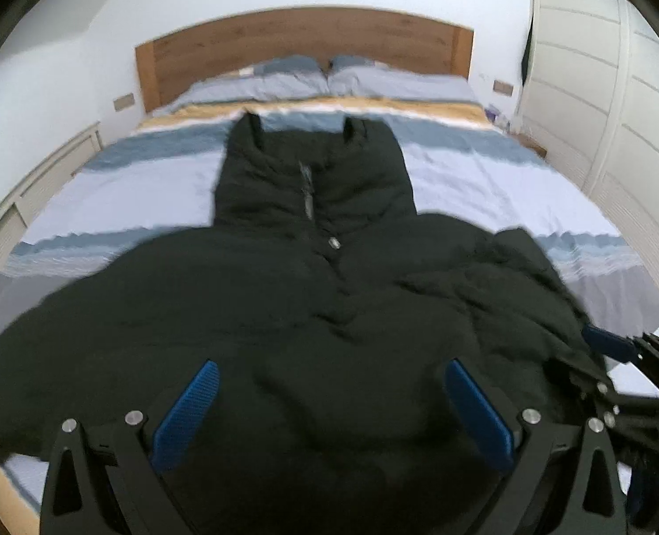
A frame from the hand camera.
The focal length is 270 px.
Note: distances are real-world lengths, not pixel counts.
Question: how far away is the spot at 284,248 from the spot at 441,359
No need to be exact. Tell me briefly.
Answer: About 18 cm.

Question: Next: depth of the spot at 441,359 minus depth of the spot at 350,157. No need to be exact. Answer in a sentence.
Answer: That's about -16 cm.

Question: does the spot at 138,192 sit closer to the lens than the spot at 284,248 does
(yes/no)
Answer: no

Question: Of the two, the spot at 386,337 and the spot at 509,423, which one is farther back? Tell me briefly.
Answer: Probably the spot at 386,337.

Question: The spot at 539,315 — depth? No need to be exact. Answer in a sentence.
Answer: Its depth is about 16 cm.

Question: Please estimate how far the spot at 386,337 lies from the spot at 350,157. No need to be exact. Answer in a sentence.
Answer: The distance is about 22 cm.

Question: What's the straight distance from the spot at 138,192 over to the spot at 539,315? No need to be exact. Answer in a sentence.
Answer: I'd say 67 cm.

